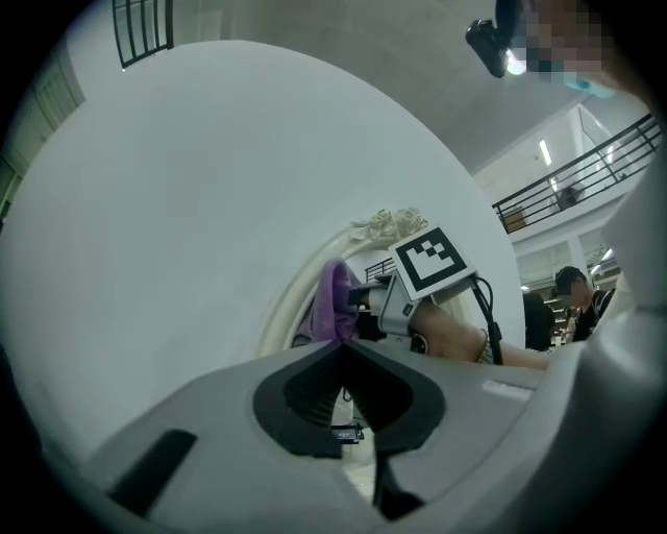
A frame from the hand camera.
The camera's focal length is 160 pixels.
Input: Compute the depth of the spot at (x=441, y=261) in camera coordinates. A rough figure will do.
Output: Approximately 13 cm.
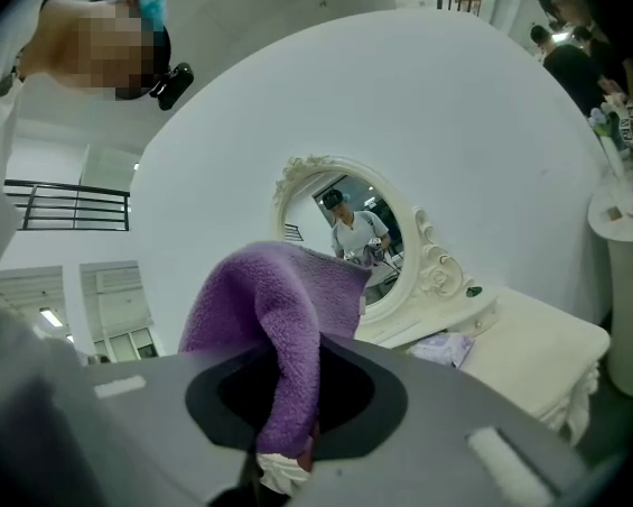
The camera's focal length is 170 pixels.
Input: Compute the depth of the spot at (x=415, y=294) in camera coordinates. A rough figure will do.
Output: Approximately 54 cm.
